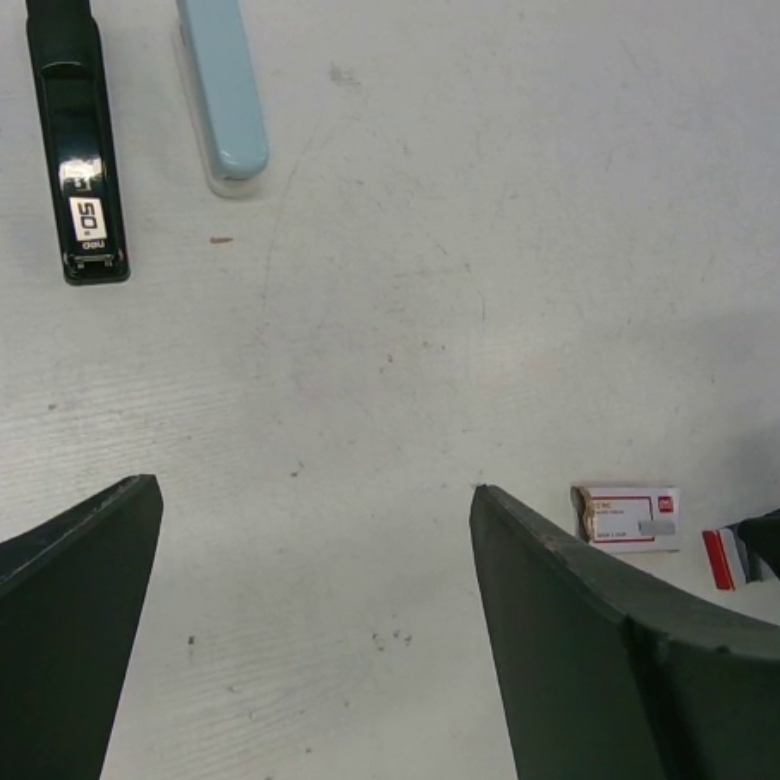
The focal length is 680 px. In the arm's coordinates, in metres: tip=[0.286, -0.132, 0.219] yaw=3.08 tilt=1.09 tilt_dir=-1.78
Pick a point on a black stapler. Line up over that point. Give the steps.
Black stapler: pixel (60, 30)
Spot straight below the gripper: (214, 524)
Gap right in the image ≈ -0.086 m
Gap up in the image ≈ 0.217 m
Image right, in the arm's axes = (cos(yaw), sin(yaw)) = (cos(3.08), sin(3.08)) = (-0.998, 0.062)
Image up, in the arm's axes = (-sin(yaw), cos(yaw)) = (-0.062, -0.998)
Move = gap right × image right + gap up × image up = -0.086 × (-0.998, 0.062) + 0.217 × (-0.062, -0.998) = (0.072, -0.222) m
New position = tip + move = (0.286, -0.132) + (0.072, -0.222) = (0.358, -0.354) m
Length of the move = √(0.072² + (-0.222)²) = 0.233 m
Lined up before moving (within 0.02 m)? 0.233 ≥ 0.02, so no
